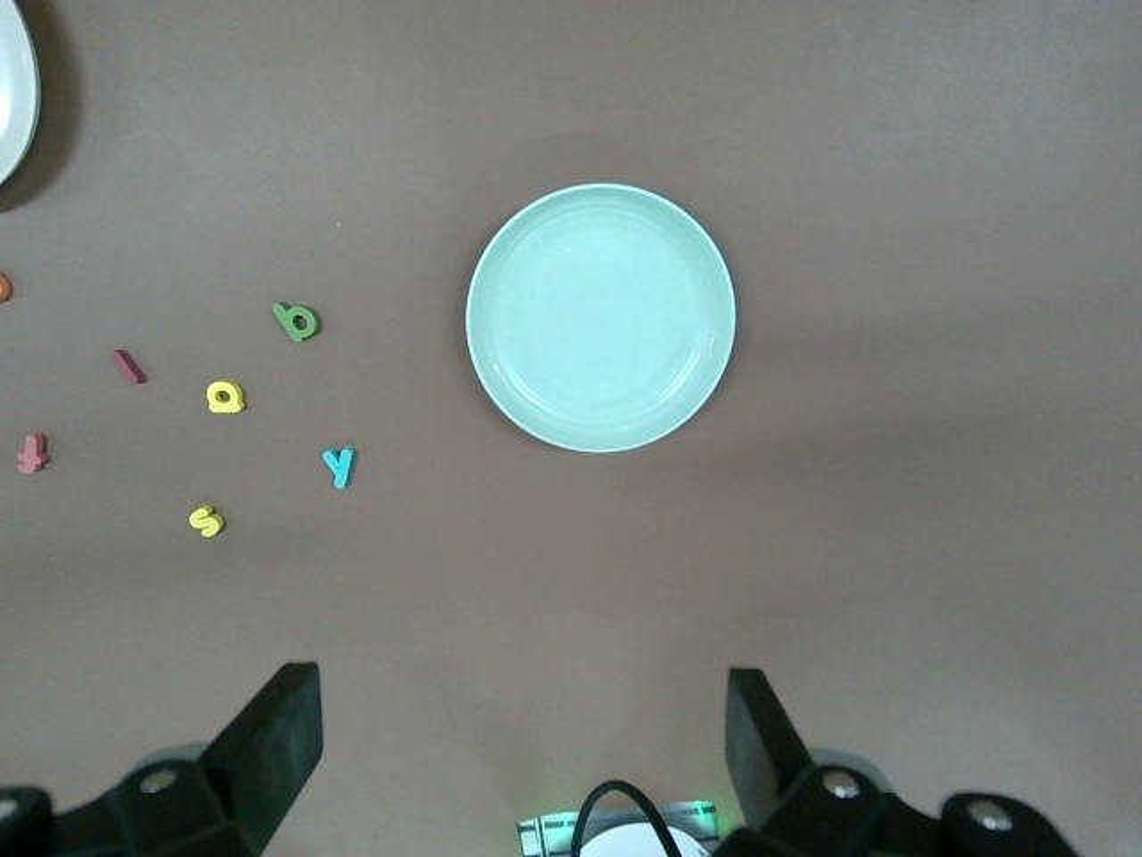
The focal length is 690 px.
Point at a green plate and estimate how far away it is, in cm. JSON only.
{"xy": [602, 316], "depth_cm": 52.9}
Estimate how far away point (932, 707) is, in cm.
65.4
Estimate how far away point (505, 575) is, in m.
0.601
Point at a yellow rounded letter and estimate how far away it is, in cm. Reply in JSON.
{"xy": [223, 395], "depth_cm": 54.4}
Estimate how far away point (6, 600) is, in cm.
59.8
